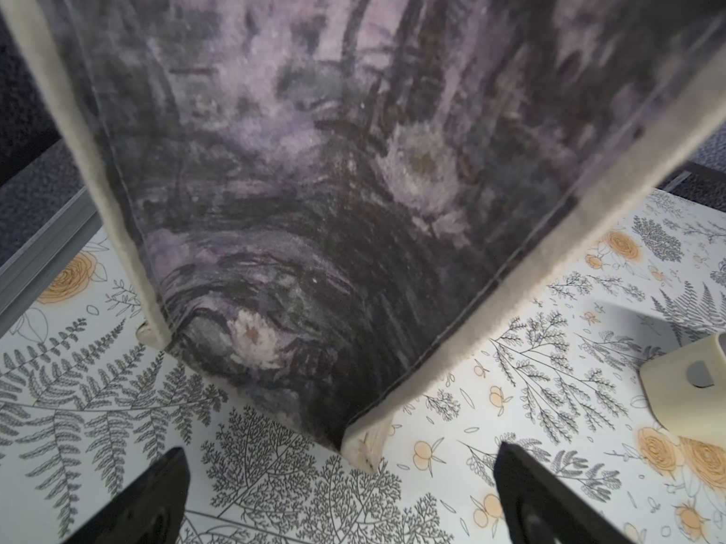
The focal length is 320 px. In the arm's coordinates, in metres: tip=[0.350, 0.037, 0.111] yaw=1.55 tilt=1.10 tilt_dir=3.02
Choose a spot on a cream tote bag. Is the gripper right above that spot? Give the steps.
Cream tote bag: pixel (324, 195)
Spot straight below the gripper: (307, 487)
Gap right in the image ≈ -0.010 m, after correcting for the viewing angle (in raw pixels, the point is right of the landing spot)
Gap up in the image ≈ 0.086 m
Image right, in the arm's axes = (cos(yaw), sin(yaw)) = (cos(1.55), sin(1.55)) = (0.021, 1.000)
Image up, in the arm's axes = (-sin(yaw), cos(yaw)) = (-1.000, 0.021)
Move = gap right * image right + gap up * image up = -0.010 * (0.021, 1.000) + 0.086 * (-1.000, 0.021) = (-0.086, -0.008) m
Target = tip + move = (0.350, 0.037) + (-0.086, -0.008) = (0.264, 0.029) m
Distance to move = sqrt((-0.086)^2 + (-0.008)^2) = 0.086 m
Lined up (within 0.02 m)? 0.086 >= 0.02, so no
